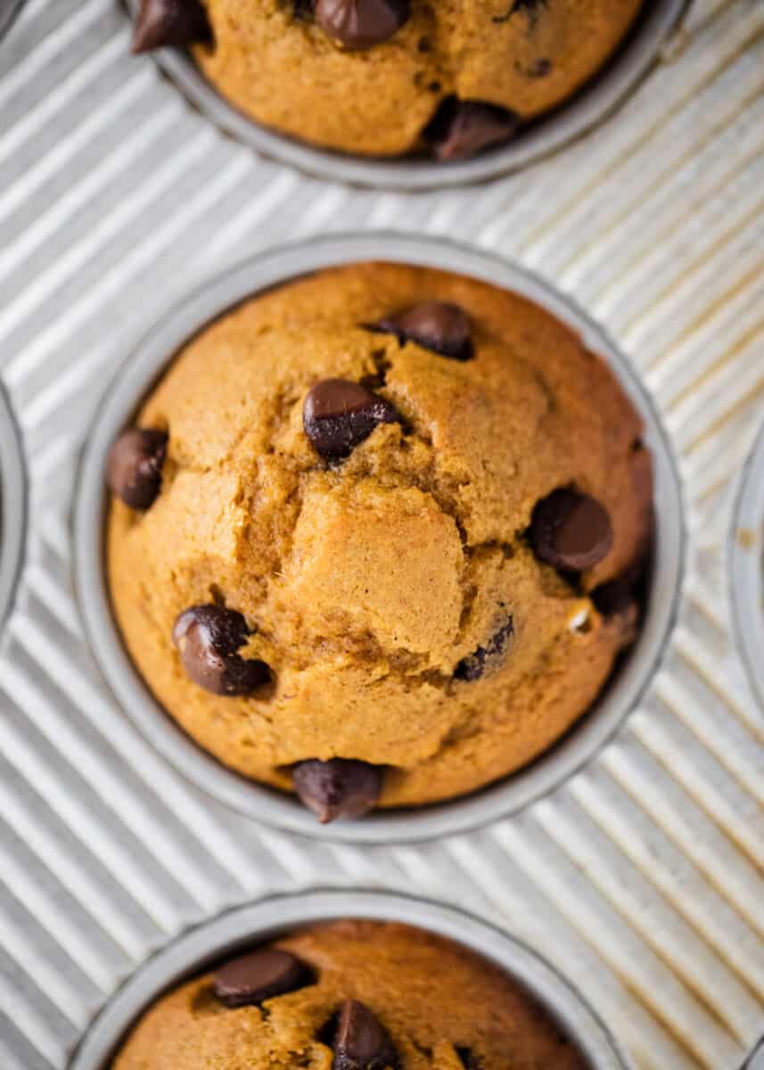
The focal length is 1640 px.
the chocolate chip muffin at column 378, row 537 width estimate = 0.065 m.
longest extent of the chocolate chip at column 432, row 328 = 0.012 m.
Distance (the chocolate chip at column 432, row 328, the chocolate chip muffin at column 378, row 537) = 0.029 m.
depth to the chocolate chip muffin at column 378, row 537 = 0.181 m.
